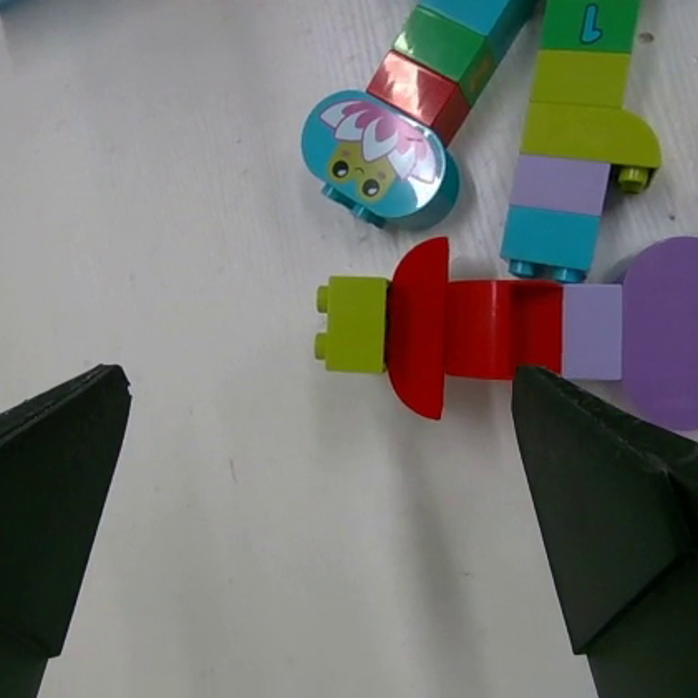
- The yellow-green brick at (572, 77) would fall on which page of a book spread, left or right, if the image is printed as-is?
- Right
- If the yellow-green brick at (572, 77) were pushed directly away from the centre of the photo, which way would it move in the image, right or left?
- Right
